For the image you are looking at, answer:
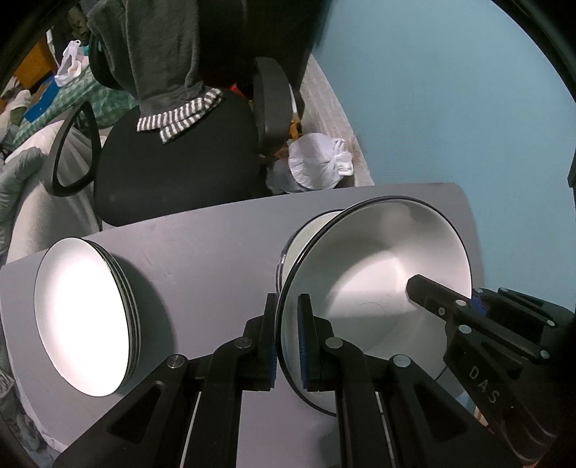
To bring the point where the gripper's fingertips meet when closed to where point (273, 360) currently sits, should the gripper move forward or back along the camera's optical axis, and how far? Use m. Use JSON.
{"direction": "back", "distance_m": 0.057}

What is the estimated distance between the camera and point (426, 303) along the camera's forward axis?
0.359 feet

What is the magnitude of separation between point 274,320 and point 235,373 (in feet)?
0.11

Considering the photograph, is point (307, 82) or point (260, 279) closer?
point (260, 279)

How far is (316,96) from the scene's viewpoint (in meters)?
0.73

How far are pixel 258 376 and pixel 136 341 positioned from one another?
15.7 cm

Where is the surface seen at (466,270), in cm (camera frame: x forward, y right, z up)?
(9.5, 10.4, -1.6)

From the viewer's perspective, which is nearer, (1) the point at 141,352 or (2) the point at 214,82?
(1) the point at 141,352

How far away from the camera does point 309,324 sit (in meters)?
0.09

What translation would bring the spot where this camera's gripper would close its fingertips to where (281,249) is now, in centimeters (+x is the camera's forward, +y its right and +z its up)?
(9.1, -0.4, 2.7)

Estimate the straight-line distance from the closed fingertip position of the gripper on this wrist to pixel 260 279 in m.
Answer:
0.09

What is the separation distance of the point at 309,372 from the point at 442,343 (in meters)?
0.10

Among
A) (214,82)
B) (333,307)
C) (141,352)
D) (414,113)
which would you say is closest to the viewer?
(333,307)

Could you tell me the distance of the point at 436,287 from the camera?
10.5cm

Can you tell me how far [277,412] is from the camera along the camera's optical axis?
189 millimetres

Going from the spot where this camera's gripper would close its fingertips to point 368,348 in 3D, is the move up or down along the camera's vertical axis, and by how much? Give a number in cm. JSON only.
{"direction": "down", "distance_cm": 3.6}

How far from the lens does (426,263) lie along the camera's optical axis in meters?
0.12

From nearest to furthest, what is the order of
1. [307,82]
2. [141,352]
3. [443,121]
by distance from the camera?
[141,352], [443,121], [307,82]

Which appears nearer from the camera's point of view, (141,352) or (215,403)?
(215,403)

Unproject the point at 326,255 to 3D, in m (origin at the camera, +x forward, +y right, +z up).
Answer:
(0.124, 0.023, -0.008)

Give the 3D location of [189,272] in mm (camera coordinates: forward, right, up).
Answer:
(203, -96, -31)

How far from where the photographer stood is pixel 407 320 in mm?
127

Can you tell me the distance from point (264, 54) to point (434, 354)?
0.95 metres

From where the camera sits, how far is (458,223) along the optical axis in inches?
10.60

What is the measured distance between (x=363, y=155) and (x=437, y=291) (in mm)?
567

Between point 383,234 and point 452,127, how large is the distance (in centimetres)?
33.6

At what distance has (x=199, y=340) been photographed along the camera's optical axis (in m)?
0.19
